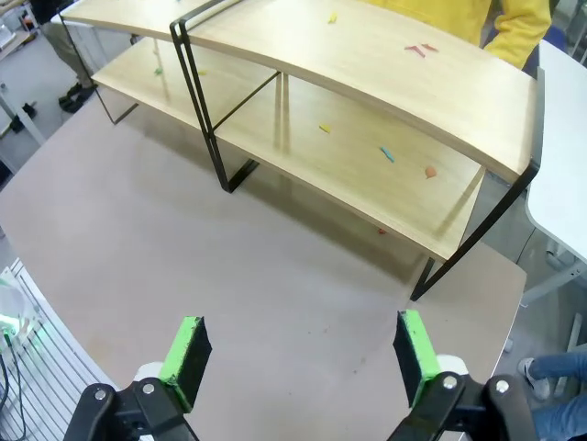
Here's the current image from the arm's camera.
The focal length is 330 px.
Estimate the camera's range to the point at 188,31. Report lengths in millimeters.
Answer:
343 mm
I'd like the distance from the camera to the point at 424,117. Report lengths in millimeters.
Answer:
264 mm
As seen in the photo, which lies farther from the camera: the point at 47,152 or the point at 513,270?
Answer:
the point at 47,152
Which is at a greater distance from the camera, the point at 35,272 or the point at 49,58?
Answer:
the point at 49,58
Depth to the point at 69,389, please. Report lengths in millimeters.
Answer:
579 mm
